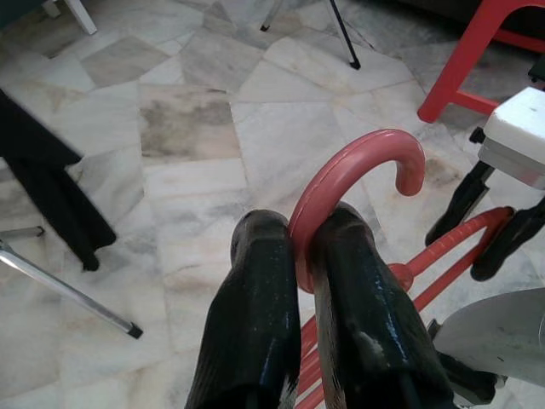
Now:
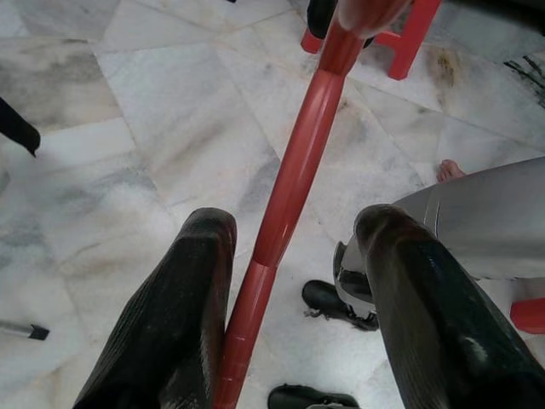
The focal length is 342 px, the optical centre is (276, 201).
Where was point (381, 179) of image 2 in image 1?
hidden
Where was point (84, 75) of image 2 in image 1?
[218, 119]
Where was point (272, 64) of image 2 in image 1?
[385, 128]
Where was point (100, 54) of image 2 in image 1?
[233, 103]
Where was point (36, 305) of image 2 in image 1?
[138, 306]
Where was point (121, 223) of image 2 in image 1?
[220, 251]
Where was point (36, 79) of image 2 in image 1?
[181, 118]
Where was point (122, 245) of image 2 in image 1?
[217, 271]
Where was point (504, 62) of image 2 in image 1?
out of view
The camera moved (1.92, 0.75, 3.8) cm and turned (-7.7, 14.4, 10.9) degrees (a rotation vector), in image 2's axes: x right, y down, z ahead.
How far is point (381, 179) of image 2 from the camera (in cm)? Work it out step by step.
In image 1: hidden, so can't triangulate
Depth by eye ≈ 89.6 cm
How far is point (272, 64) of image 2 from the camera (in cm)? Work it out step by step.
In image 1: (385, 128)
Lens distortion: small
Corrected for the turn = (385, 128) rotated by (7.7, -14.4, -10.9) degrees = (279, 71)
Disparity in x = 279 - 272 = 7 px, too small to triangulate
Depth by eye ≈ 100.9 cm
